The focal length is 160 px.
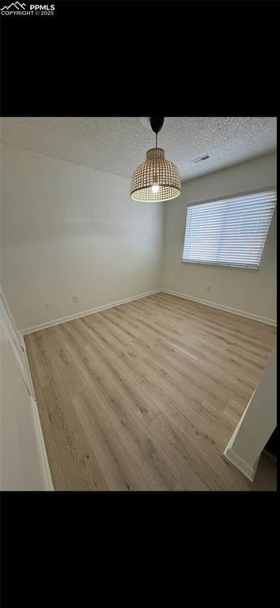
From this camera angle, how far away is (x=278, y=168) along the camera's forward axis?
0.53 metres

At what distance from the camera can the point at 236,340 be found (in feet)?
6.35

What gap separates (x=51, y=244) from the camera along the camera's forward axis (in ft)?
6.65

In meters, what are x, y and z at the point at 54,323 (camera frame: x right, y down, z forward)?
(-1.24, 0.28, 2.26)

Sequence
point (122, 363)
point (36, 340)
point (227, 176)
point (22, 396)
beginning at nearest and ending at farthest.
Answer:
point (22, 396)
point (122, 363)
point (36, 340)
point (227, 176)

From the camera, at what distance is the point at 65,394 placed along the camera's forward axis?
1.25 meters

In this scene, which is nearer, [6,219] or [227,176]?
[6,219]

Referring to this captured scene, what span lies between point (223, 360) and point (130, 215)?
8.42 feet

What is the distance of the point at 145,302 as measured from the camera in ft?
9.79

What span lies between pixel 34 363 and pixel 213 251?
298 centimetres

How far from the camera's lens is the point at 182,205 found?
2893 mm

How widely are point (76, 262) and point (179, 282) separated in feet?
6.59

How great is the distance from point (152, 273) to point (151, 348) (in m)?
1.97

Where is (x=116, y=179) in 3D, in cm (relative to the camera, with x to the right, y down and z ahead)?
(-36, -190, 238)

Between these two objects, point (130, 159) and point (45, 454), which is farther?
point (130, 159)

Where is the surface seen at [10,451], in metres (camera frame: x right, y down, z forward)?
(-0.36, 0.41, 0.43)

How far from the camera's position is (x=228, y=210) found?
2393mm

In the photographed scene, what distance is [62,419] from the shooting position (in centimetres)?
108

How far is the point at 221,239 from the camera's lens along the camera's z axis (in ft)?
8.40

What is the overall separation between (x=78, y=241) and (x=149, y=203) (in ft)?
5.11

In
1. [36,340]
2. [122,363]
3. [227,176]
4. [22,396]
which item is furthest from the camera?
[227,176]

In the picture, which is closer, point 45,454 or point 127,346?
point 45,454

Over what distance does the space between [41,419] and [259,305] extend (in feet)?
9.52
